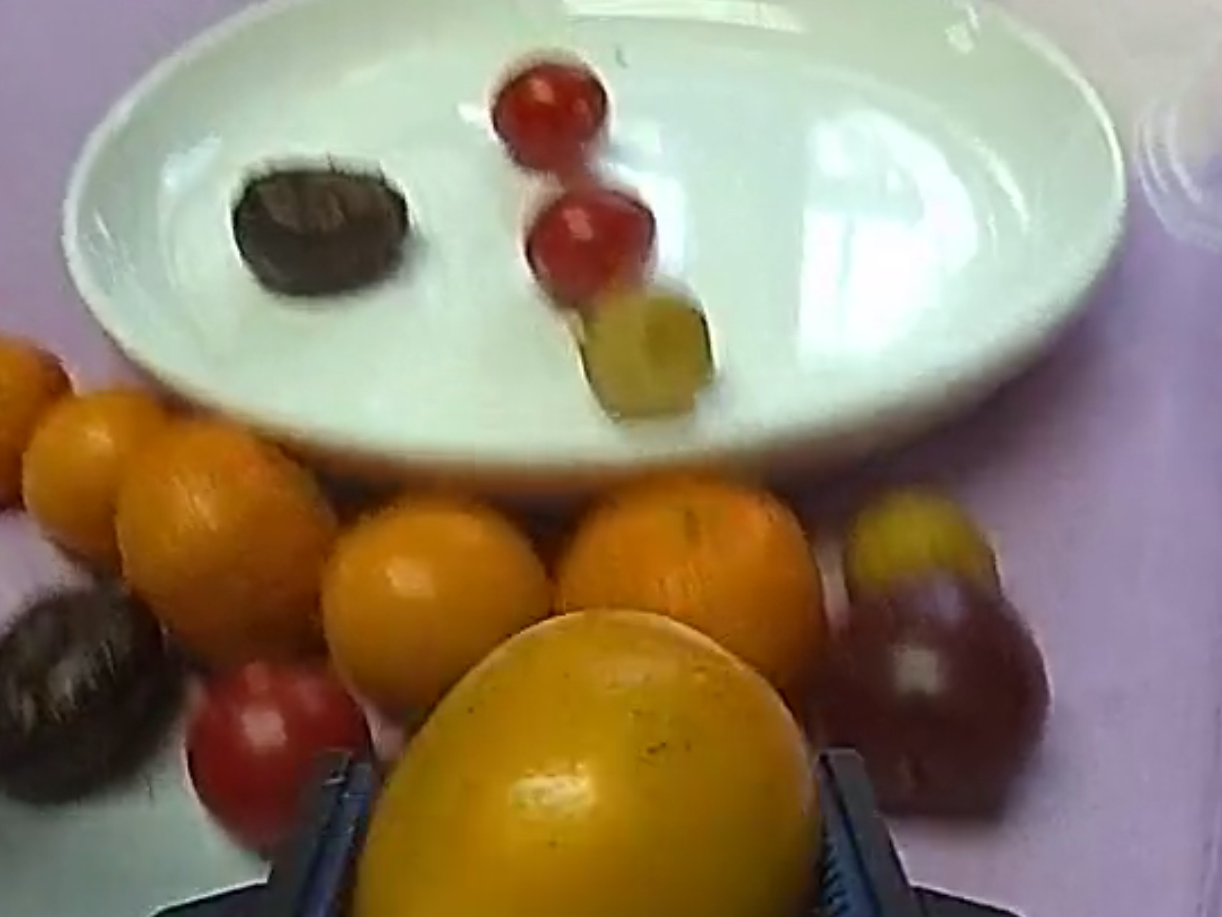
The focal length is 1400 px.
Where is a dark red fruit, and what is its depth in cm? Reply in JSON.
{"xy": [928, 678], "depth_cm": 20.6}
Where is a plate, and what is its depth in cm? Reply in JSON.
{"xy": [879, 177], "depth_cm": 35.2}
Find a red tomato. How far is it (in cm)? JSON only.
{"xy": [263, 730], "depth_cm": 21.0}
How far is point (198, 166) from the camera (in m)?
0.366
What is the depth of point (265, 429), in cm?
24.8
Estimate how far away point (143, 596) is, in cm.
23.5
